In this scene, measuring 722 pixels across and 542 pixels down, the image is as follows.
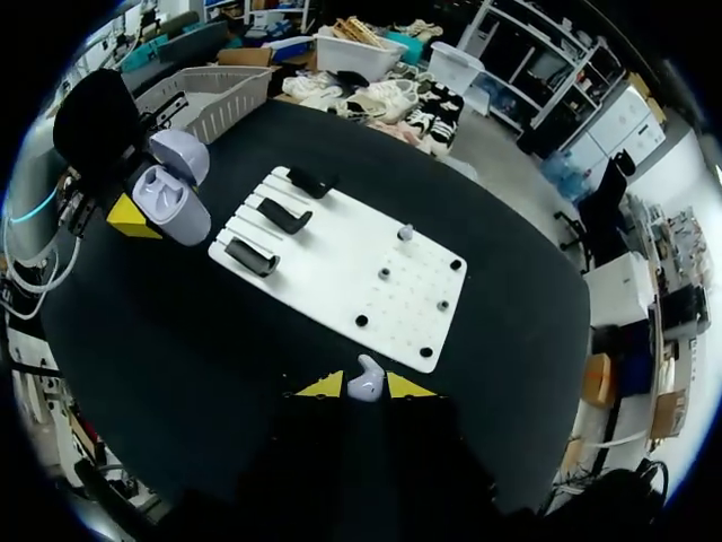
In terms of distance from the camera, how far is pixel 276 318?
0.24m

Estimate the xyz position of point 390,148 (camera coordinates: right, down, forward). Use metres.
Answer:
(0.043, -0.233, 0.362)

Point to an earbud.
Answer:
(363, 381)

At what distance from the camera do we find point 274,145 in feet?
1.04

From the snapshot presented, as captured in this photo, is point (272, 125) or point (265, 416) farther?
point (272, 125)

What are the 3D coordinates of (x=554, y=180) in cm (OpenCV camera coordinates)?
(212.3, -116.7, 186.9)

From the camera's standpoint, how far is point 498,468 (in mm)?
229

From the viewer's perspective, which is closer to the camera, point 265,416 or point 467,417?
point 265,416

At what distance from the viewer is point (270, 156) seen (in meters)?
0.31

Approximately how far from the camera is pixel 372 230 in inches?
11.38

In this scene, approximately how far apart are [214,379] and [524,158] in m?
2.96

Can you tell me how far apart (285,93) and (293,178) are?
0.84 metres

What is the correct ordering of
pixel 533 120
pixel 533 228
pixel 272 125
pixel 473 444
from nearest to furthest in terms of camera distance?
pixel 473 444 → pixel 272 125 → pixel 533 228 → pixel 533 120

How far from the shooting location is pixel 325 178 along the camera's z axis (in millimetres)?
311

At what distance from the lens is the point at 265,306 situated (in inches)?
9.57

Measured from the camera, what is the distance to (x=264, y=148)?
0.31 meters

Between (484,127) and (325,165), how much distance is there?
2.58 meters

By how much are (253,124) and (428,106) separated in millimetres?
731
